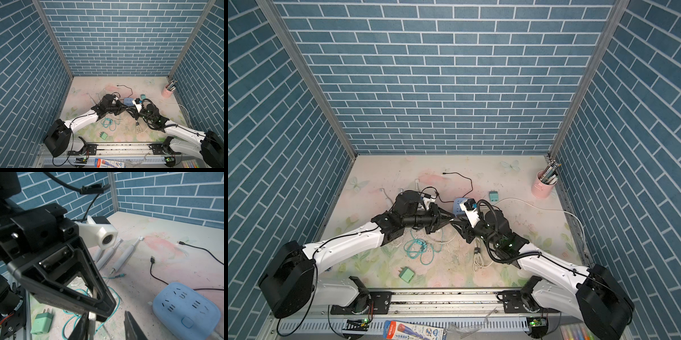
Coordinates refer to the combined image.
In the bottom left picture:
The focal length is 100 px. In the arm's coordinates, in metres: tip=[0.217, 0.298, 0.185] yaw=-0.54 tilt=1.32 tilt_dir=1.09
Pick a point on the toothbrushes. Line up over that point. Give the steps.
Toothbrushes: pixel (124, 254)
Spot straight below the gripper: (104, 315)
Error right in the picture: about 0.045 m
Error up in the picture: about 0.275 m
Picture right, in the arm's axes = (cos(yaw), sin(yaw)) = (cos(-0.54), sin(-0.54)) = (0.858, -0.514)
Picture up, in the arm's axes = (-sin(yaw), cos(yaw)) = (0.514, 0.858)
Move = error right * picture right + error up * picture up = 0.045 * (0.858, -0.514) + 0.275 * (0.514, 0.858) = (0.180, 0.213) m
Target = tip + move = (0.217, 0.298) + (0.180, 0.213) = (0.397, 0.511) m
Length of the move = sqrt(0.180^2 + 0.213^2) = 0.279 m
Lined up before the move (within 0.02 m)? 0.279 >= 0.02, so no
